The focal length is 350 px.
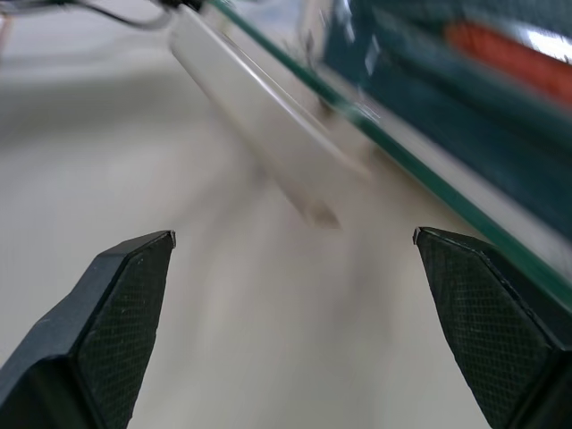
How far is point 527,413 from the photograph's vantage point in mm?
60

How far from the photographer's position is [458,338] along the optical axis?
0.079 m

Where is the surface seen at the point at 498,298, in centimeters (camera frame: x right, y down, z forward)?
(4.1, 1.6, 6.7)

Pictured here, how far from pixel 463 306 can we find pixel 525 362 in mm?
19

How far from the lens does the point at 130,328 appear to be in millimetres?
70

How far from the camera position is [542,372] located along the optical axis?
0.057m

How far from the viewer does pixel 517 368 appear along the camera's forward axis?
62 millimetres

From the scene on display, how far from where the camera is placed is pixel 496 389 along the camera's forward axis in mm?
67

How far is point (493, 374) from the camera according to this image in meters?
0.067

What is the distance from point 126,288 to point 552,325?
7.7 centimetres

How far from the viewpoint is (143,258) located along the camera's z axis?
7.9 cm

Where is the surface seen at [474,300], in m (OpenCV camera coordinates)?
(0.041, 0.018, 0.074)

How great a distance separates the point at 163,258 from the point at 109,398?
37 millimetres

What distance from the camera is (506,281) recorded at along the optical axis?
6.7 cm

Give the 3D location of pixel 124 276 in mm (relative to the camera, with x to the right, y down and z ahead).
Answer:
(-31, 12, 70)
